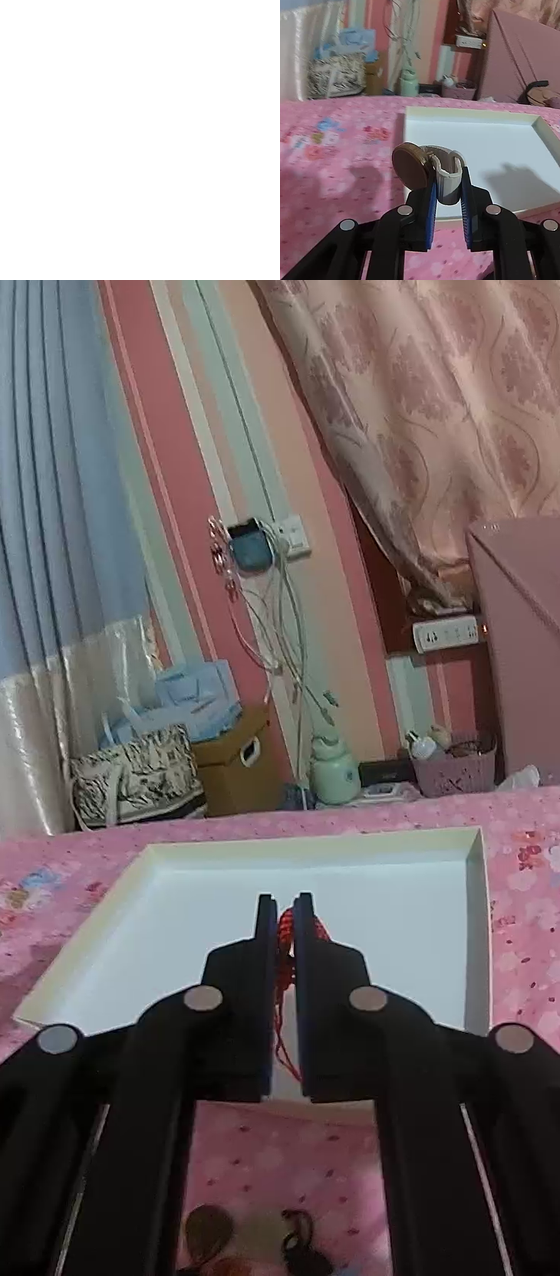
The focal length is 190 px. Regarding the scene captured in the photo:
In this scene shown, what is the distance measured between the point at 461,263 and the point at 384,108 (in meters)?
0.343

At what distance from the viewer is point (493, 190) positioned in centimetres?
27.2

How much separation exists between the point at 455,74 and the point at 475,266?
106.8 cm

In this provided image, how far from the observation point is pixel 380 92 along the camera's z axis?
999 mm

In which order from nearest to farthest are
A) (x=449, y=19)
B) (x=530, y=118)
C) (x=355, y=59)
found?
(x=530, y=118), (x=355, y=59), (x=449, y=19)

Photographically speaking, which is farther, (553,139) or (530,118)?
(530,118)

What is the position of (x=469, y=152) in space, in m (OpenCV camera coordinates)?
(0.091, 0.024, 0.333)

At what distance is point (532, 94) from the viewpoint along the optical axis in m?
0.946

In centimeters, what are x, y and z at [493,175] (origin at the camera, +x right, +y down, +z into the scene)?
(12.1, 6.1, 29.6)

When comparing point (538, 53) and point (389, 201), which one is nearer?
point (389, 201)

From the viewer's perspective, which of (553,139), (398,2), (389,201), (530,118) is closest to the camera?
(389,201)

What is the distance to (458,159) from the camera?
0.376 ft

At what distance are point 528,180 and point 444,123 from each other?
0.675ft

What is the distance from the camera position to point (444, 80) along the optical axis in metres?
1.028

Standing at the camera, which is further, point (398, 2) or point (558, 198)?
point (398, 2)

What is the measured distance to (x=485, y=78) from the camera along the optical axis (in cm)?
94.4

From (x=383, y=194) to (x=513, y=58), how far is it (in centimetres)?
100.2

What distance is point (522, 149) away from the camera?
0.348 meters

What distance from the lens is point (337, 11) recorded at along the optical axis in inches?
29.71

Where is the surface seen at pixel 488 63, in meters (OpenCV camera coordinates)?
(0.360, -0.408, 0.898)

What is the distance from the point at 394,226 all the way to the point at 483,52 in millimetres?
1078

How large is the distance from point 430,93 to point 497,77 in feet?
1.325

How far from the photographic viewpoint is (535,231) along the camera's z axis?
0.194ft
